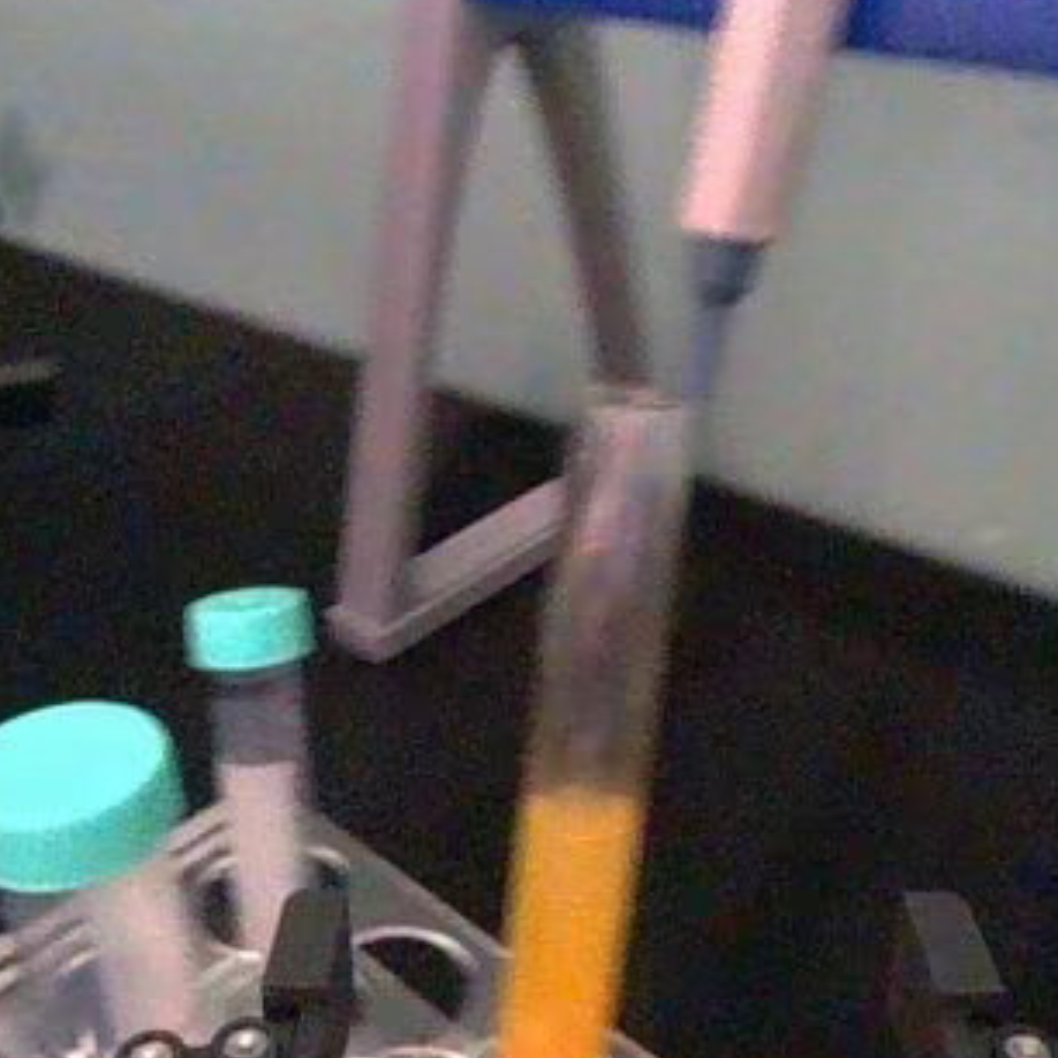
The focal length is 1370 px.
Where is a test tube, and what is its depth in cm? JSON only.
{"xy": [606, 624], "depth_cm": 20.5}
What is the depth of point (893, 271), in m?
0.479
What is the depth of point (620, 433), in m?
0.196
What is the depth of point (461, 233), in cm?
60.6
